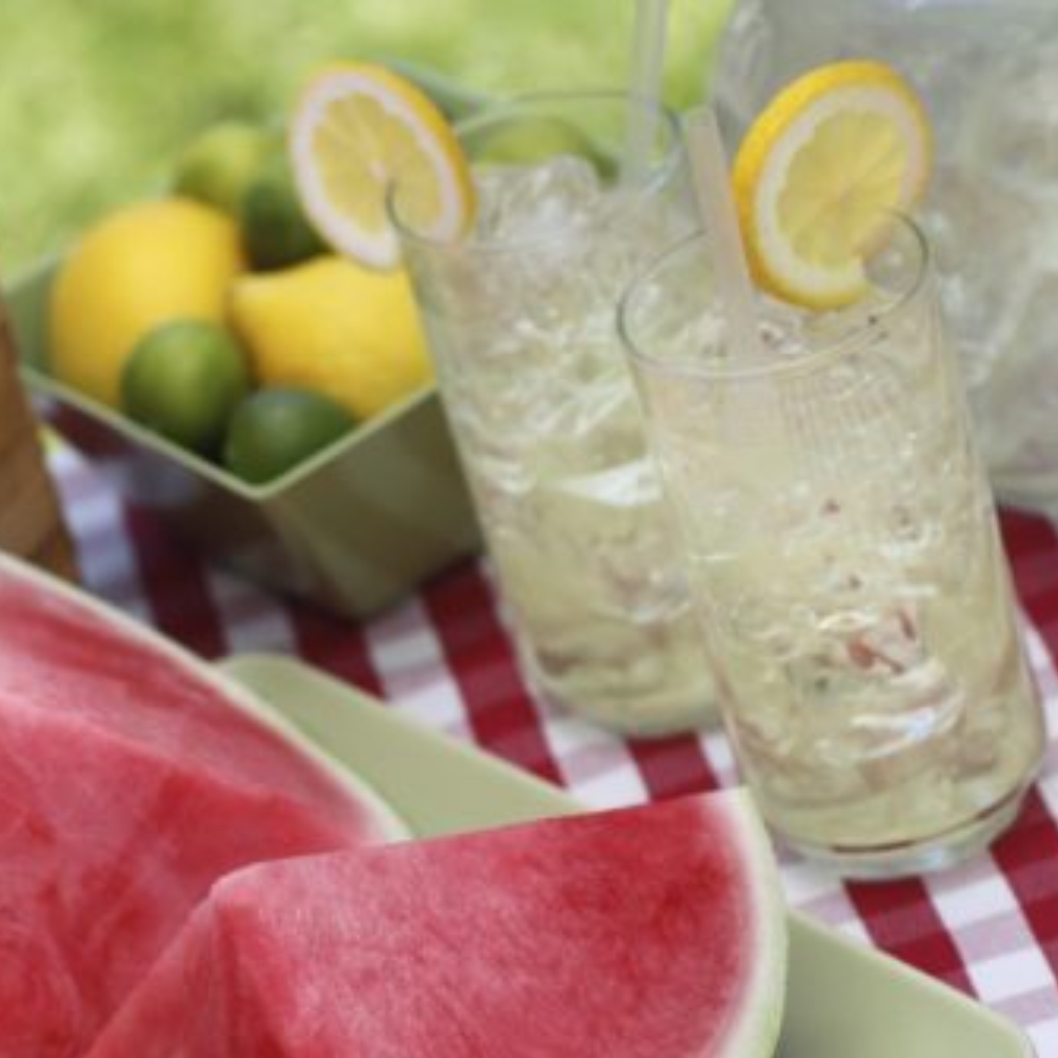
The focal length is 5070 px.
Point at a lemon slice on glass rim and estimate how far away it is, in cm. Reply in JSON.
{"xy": [829, 178], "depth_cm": 106.0}
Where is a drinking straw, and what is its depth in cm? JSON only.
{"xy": [721, 232], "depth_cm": 104.8}
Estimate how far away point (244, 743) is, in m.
1.165
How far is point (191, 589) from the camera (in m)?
1.308
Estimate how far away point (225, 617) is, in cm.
129.4
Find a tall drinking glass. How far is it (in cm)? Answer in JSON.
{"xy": [841, 560], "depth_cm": 108.4}
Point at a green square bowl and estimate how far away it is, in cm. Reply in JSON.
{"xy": [298, 513], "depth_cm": 122.2}
